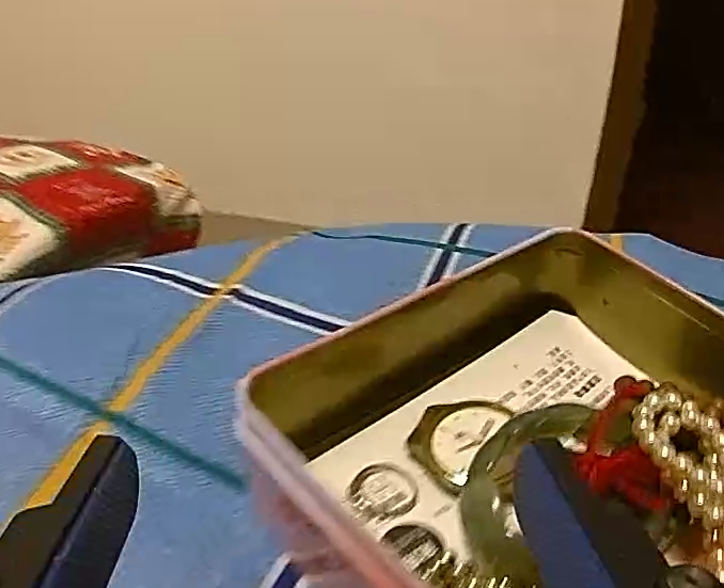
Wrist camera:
Question: Depth reading at the spot at pixel 554,18 (centimetres)?
Answer: 108.8

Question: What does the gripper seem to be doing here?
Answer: reaching into a box of jewelry

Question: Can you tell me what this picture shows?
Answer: A two-fingered gripper is over a bed-like surface with blue checked fabric, beside an open tin holding a bangle, beads, something red and a card with watch pictures on it.

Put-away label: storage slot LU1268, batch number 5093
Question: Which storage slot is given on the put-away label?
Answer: LU1268

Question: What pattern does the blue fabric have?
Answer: plaid of crossing stripes

